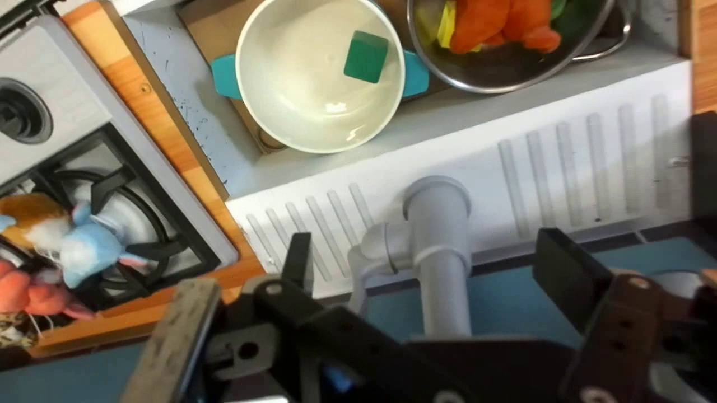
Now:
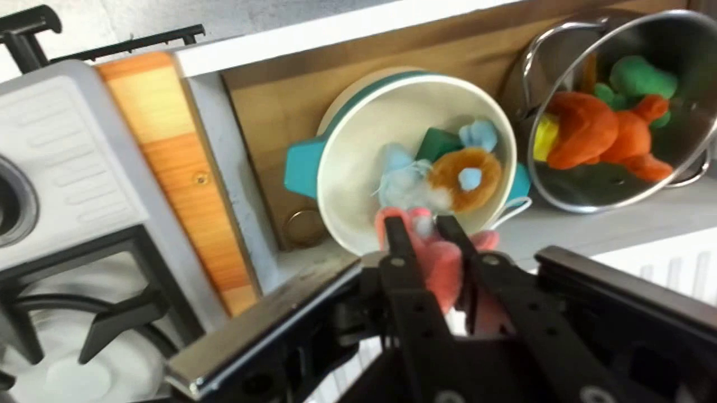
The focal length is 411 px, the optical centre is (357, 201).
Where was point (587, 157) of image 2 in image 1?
[481, 38]
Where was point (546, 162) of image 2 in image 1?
[449, 48]
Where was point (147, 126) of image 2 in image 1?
[101, 54]
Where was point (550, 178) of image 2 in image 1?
[454, 63]
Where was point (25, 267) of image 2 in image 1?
[55, 156]
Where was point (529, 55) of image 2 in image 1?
out of view
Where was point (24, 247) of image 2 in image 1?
[52, 142]
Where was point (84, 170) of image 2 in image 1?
[67, 88]
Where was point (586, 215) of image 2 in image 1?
[500, 95]
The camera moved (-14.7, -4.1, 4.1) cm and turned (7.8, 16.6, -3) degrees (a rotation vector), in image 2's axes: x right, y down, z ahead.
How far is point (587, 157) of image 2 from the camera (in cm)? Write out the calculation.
In image 1: (481, 38)
Lens distortion: small
With the camera's turn undone = (481, 38) rotated by (-7.8, -16.6, 3) degrees = (362, 109)
Shift in x = 362 − 587 = -225 px
Pixels from centre = 362 − 357 = 5 px
Depth = (focal length × move right − pixels from centre × move ahead) / shift = (411 × (-14.7) − 5 × 4.1) / (-225) = (-6041.7 − 20.5) / (-225) = -6062.2 / (-225) = 26.9 cm
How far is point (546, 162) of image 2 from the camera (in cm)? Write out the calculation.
In image 1: (449, 48)
Lens distortion: small
With the camera's turn undone = (449, 48) rotated by (-7.8, -16.6, 3) degrees = (333, 114)
Shift in x = 333 − 546 = -213 px
Pixels from centre = 333 − 357 = -24 px
Depth = (focal length × move right − pixels from centre × move ahead) / shift = (411 × (-14.7) − (-24) × 4.1) / (-213) = (-6041.7 − (-98.4)) / (-213) = -5943.3 / (-213) = 27.9 cm
